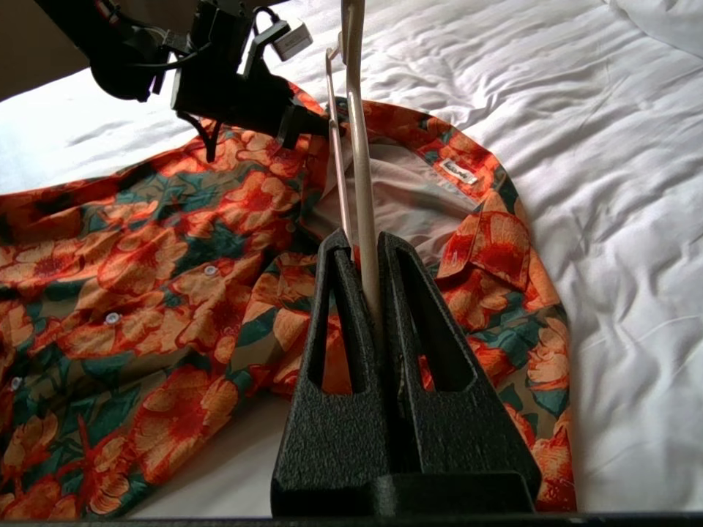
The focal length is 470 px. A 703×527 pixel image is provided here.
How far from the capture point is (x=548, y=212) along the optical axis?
0.536 meters

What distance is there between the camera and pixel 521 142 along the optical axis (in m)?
0.622

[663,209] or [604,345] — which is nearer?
[604,345]

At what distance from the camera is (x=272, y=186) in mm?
584

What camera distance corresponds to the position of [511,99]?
687mm

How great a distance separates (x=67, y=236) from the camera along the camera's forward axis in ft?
1.818

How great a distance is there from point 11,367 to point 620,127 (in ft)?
2.529

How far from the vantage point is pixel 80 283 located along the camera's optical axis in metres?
0.487

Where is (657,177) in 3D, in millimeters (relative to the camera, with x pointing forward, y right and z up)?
(563, 360, 102)

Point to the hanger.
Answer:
[360, 146]

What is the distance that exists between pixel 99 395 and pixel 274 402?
0.539 ft

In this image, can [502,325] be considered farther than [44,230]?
No

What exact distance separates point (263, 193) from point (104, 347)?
25.3 cm

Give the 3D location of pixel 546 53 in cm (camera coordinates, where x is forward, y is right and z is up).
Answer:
(76.7, 31.4, 34.0)

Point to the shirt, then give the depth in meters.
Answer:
[155,256], 0.507 meters

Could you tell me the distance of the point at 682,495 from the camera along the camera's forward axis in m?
0.342

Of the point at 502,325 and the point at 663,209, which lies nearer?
the point at 502,325

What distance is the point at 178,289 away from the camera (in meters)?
0.483

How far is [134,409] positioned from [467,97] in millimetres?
605
